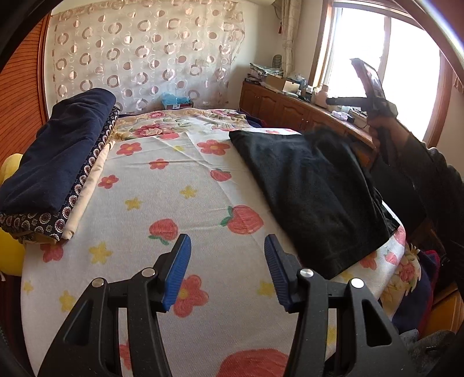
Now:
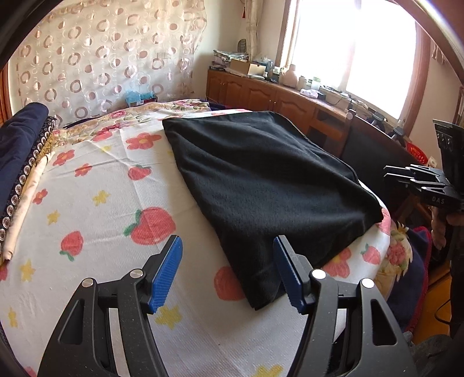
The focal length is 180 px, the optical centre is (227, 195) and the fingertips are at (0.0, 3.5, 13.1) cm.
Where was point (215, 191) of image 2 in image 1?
[286, 199]
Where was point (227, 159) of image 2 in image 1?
[292, 174]
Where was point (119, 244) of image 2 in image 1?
[218, 233]
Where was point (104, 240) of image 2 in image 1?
[202, 229]
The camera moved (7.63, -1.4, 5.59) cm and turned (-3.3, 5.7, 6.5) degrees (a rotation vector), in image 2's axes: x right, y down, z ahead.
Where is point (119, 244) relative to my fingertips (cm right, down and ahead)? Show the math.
In image 1: (218, 233)
Lens distortion: too large to triangulate
Depth by eye ≈ 14.4 cm
Right of the camera ≈ -10.2 cm
Down from the camera ≈ 4.7 cm
From the fingertips = (right, down, depth) − fingertips = (-10.2, 4.7, 14.4) − (0.0, 3.5, 13.1) = (-10.2, 1.2, 1.3) cm
Is that point where the fingertips would close? no
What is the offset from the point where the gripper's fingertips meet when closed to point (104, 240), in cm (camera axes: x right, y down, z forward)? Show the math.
In image 1: (202, 229)
Lens distortion: too large to triangulate
Depth by eye ≈ 14.4 cm
Right of the camera ≈ -12.2 cm
Down from the camera ≈ 4.4 cm
From the fingertips = (right, down, depth) − fingertips = (-12.2, 4.4, 14.4) − (0.0, 3.5, 13.1) = (-12.2, 0.9, 1.3) cm
Is that point where the fingertips would close? no
